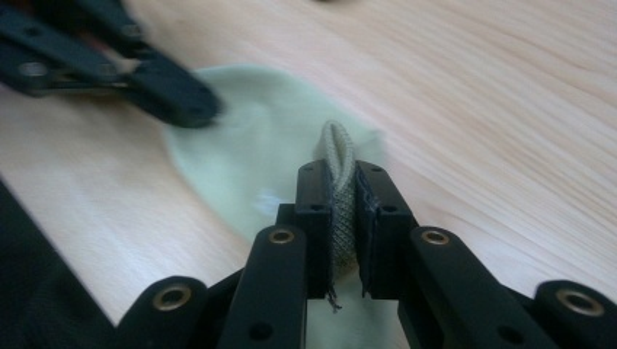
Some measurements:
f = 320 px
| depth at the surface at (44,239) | 6 in |
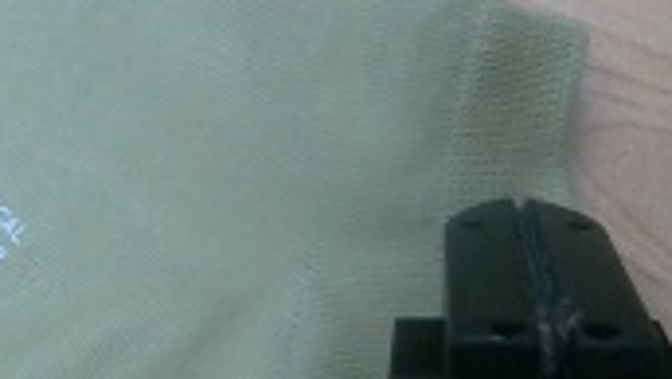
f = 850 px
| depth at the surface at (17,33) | 5 in |
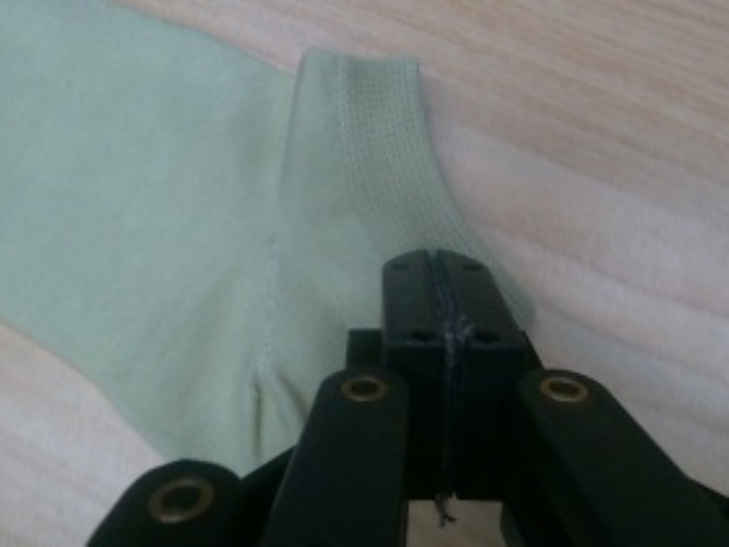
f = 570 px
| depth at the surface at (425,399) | 3 in |
